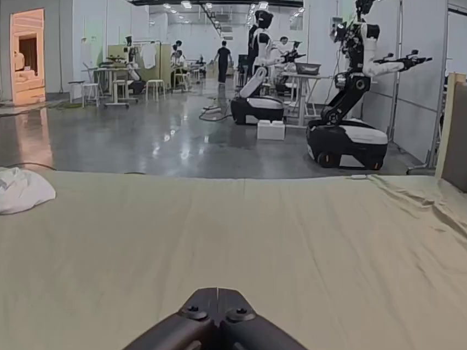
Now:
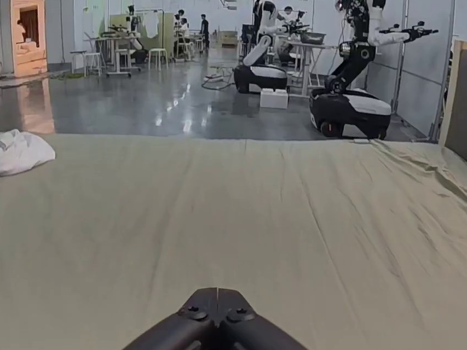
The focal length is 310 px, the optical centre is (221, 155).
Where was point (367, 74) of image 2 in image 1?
[362, 103]
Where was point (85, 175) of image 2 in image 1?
[86, 216]
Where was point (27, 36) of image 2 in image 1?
[26, 64]
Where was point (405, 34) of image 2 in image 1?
[399, 64]
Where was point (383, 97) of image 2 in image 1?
[379, 125]
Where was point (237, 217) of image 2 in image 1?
[238, 262]
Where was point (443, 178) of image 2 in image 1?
[440, 212]
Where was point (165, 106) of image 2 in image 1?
[163, 138]
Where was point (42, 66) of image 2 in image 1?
[41, 95]
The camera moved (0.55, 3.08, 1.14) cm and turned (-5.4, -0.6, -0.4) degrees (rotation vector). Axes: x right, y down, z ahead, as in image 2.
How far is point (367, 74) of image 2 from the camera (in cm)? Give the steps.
In image 1: (362, 103)
Lens distortion: too large to triangulate
Depth by eye: about 387.6 cm
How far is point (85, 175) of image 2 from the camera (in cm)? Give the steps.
In image 1: (86, 216)
Lens distortion: too large to triangulate
Depth by eye: about 68.8 cm
